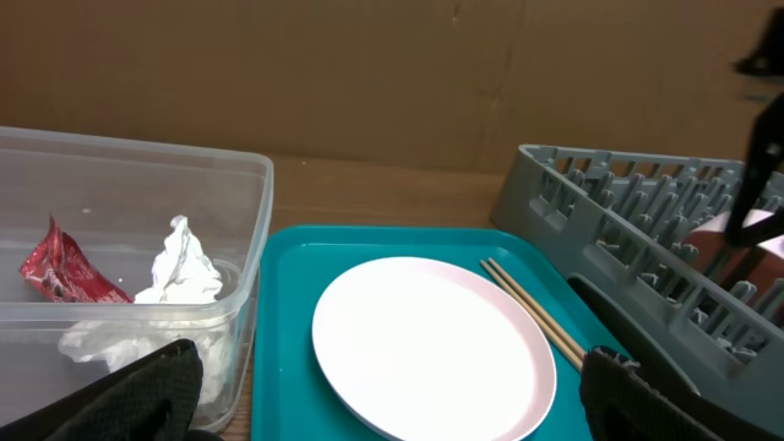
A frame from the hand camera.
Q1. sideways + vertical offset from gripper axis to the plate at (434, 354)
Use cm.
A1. right by 3.3 centimetres, down by 15.8 centimetres

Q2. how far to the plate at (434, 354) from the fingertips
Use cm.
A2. approx 22.9 centimetres

